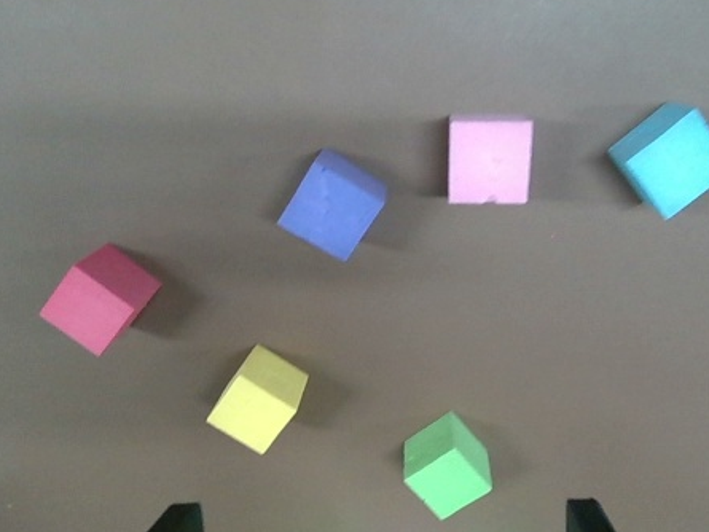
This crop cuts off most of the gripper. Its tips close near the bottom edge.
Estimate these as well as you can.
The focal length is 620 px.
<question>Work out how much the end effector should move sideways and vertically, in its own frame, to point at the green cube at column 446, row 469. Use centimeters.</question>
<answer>3.2 right and 15.4 down</answer>
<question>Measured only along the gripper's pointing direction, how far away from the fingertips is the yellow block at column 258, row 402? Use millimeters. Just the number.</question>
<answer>365</answer>
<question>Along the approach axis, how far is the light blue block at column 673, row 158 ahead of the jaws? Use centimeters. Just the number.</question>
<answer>30.5</answer>
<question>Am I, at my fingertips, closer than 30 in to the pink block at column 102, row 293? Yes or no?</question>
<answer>Yes.</answer>
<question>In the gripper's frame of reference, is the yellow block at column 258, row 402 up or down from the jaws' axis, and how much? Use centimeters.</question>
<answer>8.5 down</answer>
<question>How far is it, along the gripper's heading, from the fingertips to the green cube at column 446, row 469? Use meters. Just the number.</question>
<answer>0.382</answer>
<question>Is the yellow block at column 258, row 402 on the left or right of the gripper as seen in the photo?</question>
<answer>left</answer>
